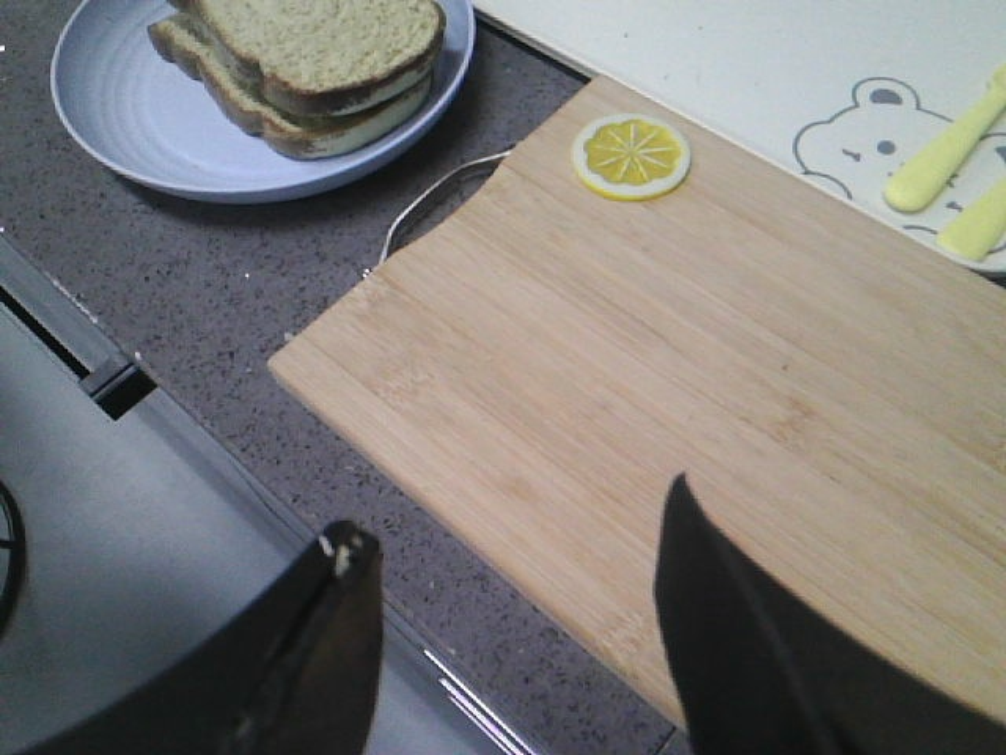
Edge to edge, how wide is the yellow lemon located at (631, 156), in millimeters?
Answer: Looks like 58 mm.
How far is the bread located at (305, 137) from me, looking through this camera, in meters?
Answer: 0.394 m, roughly.
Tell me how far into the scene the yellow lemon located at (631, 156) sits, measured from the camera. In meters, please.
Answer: It's roughly 0.385 m from the lens.
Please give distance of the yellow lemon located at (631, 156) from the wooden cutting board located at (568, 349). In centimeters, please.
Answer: About 11.5 cm apart.
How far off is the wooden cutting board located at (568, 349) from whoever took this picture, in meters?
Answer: That's 0.334 m.
